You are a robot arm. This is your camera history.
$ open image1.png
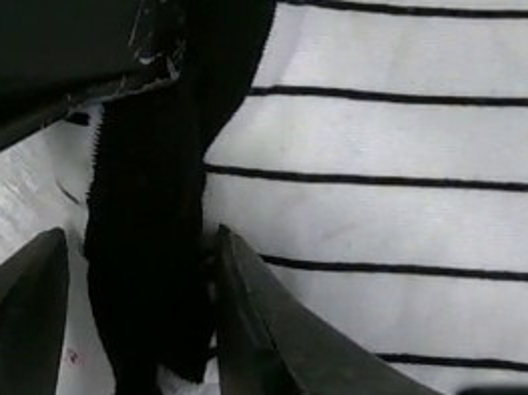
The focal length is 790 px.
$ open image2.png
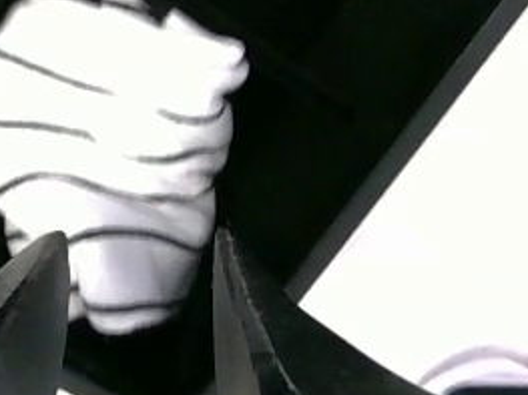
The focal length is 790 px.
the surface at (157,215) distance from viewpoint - 17.1 cm
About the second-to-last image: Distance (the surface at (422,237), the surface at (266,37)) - 4.9 cm
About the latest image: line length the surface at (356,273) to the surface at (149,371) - 9.7 cm
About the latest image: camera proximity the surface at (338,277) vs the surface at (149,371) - The surface at (149,371)
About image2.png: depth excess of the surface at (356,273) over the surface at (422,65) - 8.5 cm
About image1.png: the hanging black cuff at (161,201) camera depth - 14.9 cm
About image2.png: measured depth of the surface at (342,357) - 9.0 cm
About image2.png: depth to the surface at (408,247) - 25.8 cm
